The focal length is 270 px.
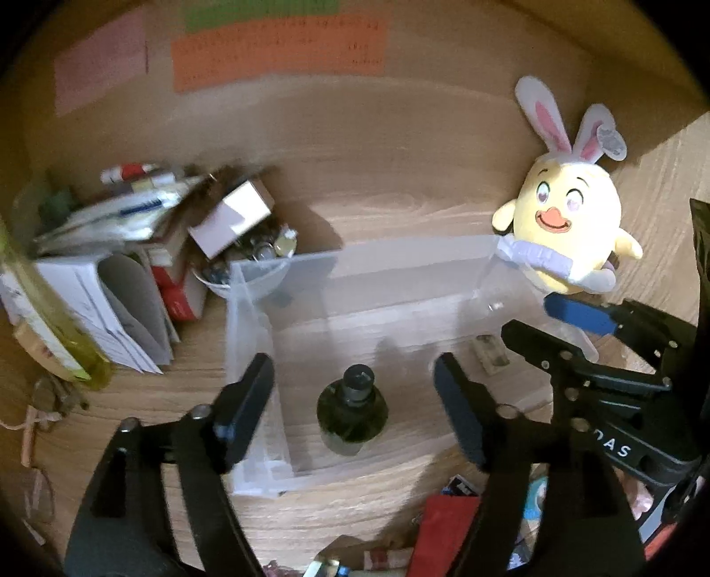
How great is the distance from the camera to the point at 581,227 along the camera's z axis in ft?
0.716

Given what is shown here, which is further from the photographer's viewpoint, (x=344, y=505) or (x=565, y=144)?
(x=565, y=144)

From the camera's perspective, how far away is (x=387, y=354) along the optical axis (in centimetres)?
23.7

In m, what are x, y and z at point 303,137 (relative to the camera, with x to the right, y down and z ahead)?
(-0.052, -0.151, 0.244)

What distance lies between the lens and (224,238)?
0.217 metres

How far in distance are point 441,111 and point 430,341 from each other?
247 millimetres

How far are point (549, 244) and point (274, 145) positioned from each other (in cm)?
31.8

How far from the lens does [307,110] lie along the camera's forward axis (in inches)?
8.87

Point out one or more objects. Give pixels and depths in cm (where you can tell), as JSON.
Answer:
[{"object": "clear box", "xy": [249, 310]}, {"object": "green bottle", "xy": [352, 415], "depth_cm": 12.5}]

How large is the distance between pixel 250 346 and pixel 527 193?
1.152 ft

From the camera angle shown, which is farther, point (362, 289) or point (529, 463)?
point (362, 289)

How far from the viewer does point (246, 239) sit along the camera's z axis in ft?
0.800

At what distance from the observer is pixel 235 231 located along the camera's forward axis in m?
0.217

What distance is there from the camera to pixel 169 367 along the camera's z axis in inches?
8.18

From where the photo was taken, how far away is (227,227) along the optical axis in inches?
8.40

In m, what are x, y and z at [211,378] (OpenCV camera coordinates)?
(-0.127, 0.081, 0.208)

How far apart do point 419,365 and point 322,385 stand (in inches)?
3.40

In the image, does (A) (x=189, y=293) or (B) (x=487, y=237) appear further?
(B) (x=487, y=237)
